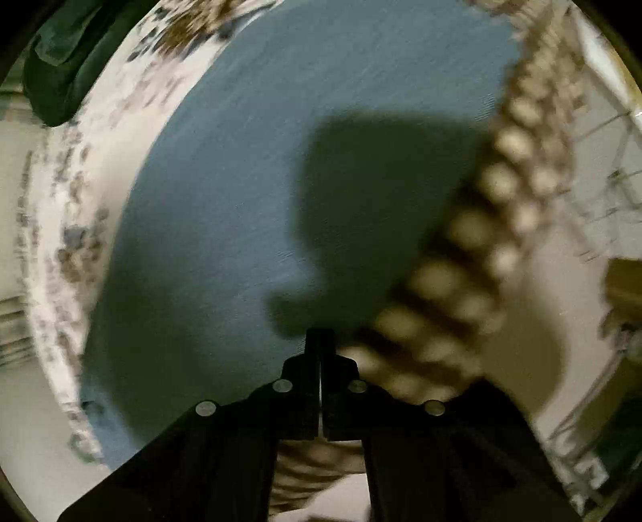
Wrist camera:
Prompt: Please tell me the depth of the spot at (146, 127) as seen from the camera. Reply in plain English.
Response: The z-distance from the camera to the spot at (146, 127) is 0.169 m.

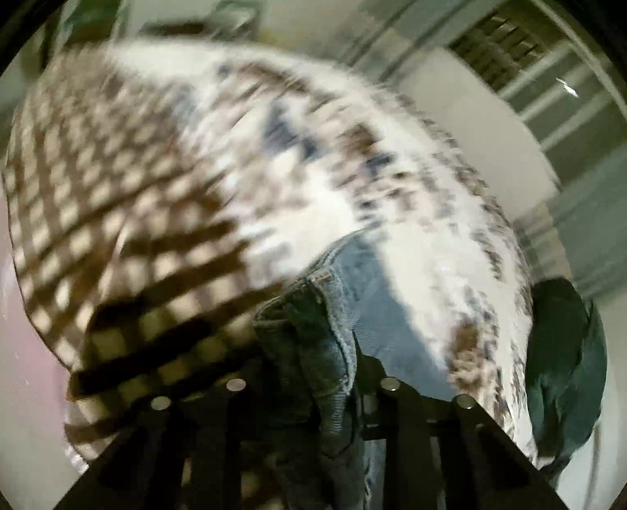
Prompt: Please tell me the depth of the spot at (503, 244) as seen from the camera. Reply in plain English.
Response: The z-distance from the camera to the spot at (503, 244) is 0.789 m.

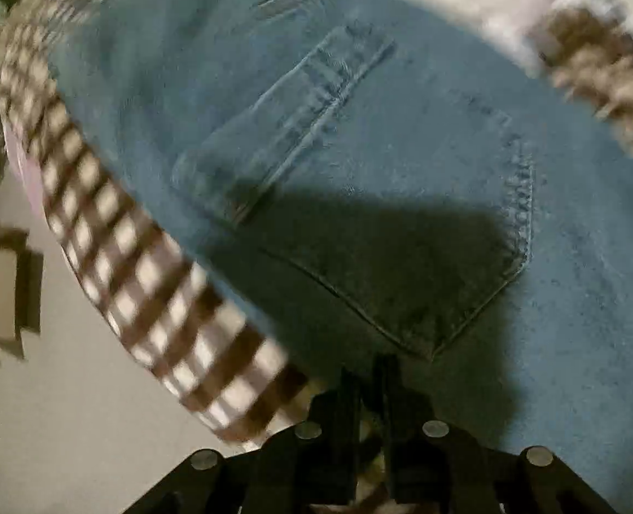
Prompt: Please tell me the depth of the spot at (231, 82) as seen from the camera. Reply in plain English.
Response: The z-distance from the camera to the spot at (231, 82) is 0.189 m.

